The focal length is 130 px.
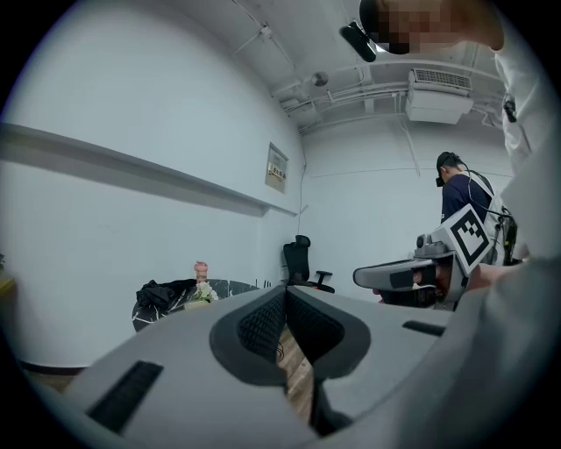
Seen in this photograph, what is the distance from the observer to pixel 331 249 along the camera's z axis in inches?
69.62

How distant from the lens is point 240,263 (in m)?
1.28

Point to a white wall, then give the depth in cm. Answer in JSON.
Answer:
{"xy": [235, 237], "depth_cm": 123.4}

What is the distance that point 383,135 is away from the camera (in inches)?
56.93

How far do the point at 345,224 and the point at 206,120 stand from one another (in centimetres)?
188.1

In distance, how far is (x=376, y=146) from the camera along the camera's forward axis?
150.9cm

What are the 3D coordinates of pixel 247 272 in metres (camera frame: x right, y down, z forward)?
(-0.369, 0.539, 1.355)

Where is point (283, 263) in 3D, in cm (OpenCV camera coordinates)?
(2.4, 57.8, 181.4)

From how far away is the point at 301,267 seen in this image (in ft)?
5.83

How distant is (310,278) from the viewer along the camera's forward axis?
1.88 meters

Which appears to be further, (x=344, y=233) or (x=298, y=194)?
(x=298, y=194)

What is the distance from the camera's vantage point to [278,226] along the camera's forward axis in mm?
1696

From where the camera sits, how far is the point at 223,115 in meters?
0.87

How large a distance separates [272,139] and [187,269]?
1.60 meters

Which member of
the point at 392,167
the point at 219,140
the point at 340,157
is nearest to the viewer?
the point at 219,140

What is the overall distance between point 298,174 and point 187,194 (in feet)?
5.30

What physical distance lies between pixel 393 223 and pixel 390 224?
0.04 metres

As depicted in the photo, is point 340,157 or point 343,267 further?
point 340,157
